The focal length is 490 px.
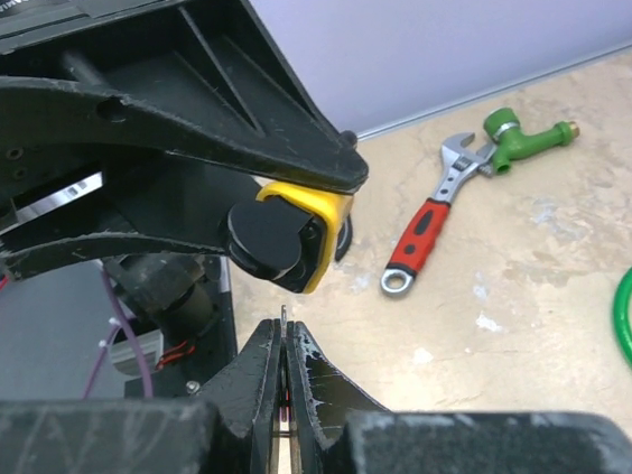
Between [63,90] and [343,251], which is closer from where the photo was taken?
[63,90]

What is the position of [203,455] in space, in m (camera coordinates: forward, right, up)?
(0.032, -0.008, -0.015)

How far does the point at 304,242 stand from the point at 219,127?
45mm

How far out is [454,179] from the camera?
0.584m

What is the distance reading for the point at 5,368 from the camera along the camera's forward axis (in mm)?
567

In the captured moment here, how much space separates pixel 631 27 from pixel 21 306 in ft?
3.115

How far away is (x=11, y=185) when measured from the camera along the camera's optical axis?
0.158m

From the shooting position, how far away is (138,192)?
7.52 inches

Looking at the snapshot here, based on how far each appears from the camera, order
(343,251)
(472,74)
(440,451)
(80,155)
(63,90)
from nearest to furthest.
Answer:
(440,451) → (63,90) → (80,155) → (343,251) → (472,74)

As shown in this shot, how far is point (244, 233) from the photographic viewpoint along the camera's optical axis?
0.122 meters

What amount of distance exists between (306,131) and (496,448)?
13.9 centimetres

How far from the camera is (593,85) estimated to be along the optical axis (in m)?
0.647

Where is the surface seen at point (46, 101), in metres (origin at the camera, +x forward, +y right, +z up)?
(0.123, -0.070, 0.035)

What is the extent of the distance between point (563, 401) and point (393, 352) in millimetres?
147

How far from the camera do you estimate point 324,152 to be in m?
0.159

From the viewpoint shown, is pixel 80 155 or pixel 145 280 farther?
pixel 145 280

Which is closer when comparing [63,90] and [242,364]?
[242,364]

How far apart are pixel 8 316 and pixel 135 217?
570 mm

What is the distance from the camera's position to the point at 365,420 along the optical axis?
0.033 m

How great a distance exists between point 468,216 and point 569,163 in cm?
13.6

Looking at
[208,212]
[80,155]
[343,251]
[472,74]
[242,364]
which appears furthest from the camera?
[472,74]

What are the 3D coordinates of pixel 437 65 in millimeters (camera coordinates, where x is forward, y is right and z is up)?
(715, 174, 246)

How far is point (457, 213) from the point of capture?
0.564 meters
